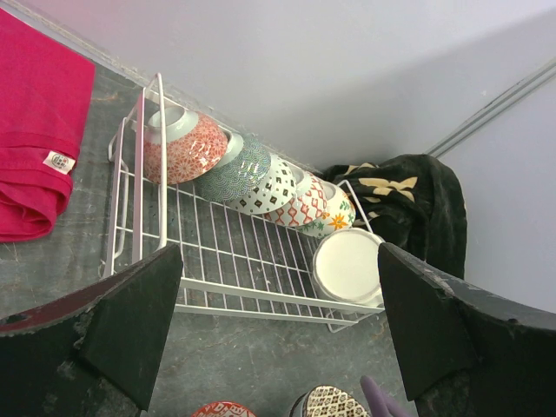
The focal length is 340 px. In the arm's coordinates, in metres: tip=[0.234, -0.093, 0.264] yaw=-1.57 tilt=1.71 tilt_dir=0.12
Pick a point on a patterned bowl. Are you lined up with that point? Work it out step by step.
Patterned bowl: pixel (240, 171)
Spot straight below the gripper: (64, 414)
Offset right in the picture ≈ 0.054 m
Offset up in the picture ≈ 0.264 m
Picture right, in the arm's axes = (cos(yaw), sin(yaw)) = (cos(-1.57), sin(-1.57)) = (0.001, -1.000)
Picture up, in the arm's axes = (-sin(yaw), cos(yaw)) = (1.000, 0.001)
Move = offset right · picture right + offset up · picture up = 0.054 · (0.001, -1.000) + 0.264 · (1.000, 0.001) = (0.264, -0.054) m
Goal = tip + move = (0.234, -0.093) + (0.264, -0.054) = (0.498, -0.147) m
Length of the move = √(0.264² + (-0.054)²) = 0.269 m
Lined up (within 0.02 m)? 0.269 ≥ 0.02, so no
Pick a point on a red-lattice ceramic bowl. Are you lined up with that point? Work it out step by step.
Red-lattice ceramic bowl: pixel (195, 141)
Spot straight below the gripper: (64, 414)
Offset right in the picture ≈ -0.016 m, ignoring height (the point only appears right of the landing spot because of the viewpoint)
Offset up in the picture ≈ 0.248 m
Picture right, in the arm's axes = (cos(yaw), sin(yaw)) = (cos(-1.57), sin(-1.57)) = (0.001, -1.000)
Picture up, in the arm's axes = (-sin(yaw), cos(yaw)) = (1.000, 0.001)
Move = offset right · picture right + offset up · picture up = -0.016 · (0.001, -1.000) + 0.248 · (1.000, 0.001) = (0.248, 0.016) m
Goal = tip + move = (0.234, -0.093) + (0.248, 0.016) = (0.482, -0.077) m
Length of the move = √(0.248² + 0.016²) = 0.249 m
Lined up (within 0.02 m)? 0.249 ≥ 0.02, so no
